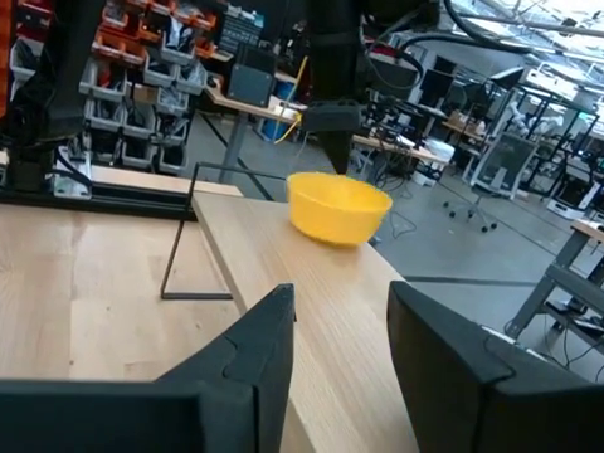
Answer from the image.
Moving forward 20 inches along where it's aimed, does the hand stay short of the yellow bowl at pixel (336, 213)?
nope
